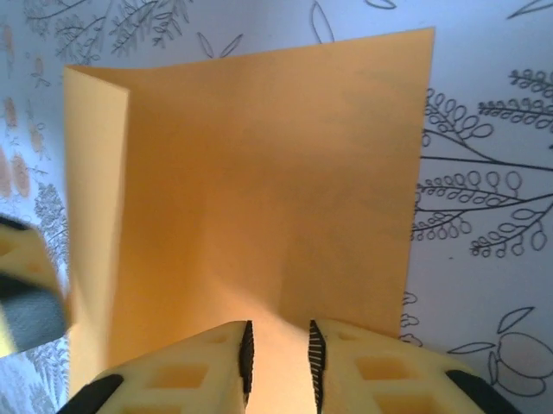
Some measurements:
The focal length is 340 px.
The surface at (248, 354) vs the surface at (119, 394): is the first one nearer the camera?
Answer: No
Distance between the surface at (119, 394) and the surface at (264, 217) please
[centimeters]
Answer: 5.5
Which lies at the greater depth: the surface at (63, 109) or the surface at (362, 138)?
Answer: surface at (63, 109)
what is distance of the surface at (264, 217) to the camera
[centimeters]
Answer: 9.8
